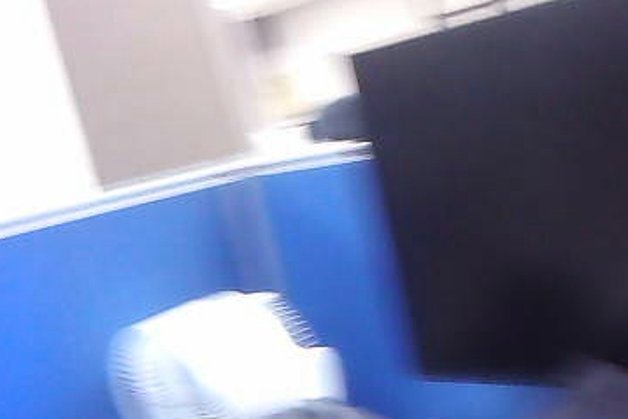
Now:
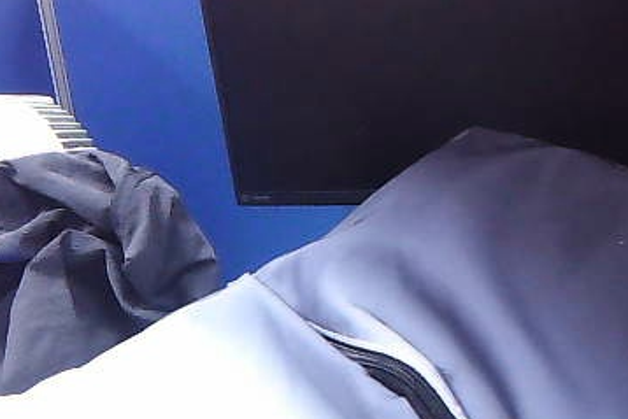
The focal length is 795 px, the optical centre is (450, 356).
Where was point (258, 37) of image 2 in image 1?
[426, 265]
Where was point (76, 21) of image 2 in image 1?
[275, 211]
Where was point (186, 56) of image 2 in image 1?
[363, 240]
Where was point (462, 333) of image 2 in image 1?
out of view
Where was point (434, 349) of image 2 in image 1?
out of view
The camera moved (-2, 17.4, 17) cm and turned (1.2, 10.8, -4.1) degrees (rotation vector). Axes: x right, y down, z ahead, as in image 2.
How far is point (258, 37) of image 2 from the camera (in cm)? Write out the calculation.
In image 1: (426, 265)
Lens distortion: small
Corrected for the turn = (426, 265) rotated by (-1.2, -10.8, 4.1) degrees = (280, 273)
Shift in y = 273 − 37 = 236 px
Pixels from centre = 273 − 356 = -83 px
Depth = (focal length × move down − pixels from centre × move ahead) ÷ shift = (795 × 17.4 − (-83) × 17) ÷ 236 = (13833 − (-1411)) ÷ 236 = 15244 ÷ 236 = 64.6 cm
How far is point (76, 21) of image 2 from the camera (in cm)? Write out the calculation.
In image 1: (275, 211)
Lens distortion: small
Corrected for the turn = (275, 211) rotated by (-1.2, -10.8, 4.1) degrees = (121, 201)
Shift in y = 201 − 21 = 180 px
Pixels from centre = 201 − 356 = -155 px
Depth = (focal length × move down − pixels from centre × move ahead) ÷ shift = (795 × 17.4 − (-155) × 17) ÷ 180 = (13833 − (-2635)) ÷ 180 = 16468 ÷ 180 = 91.5 cm
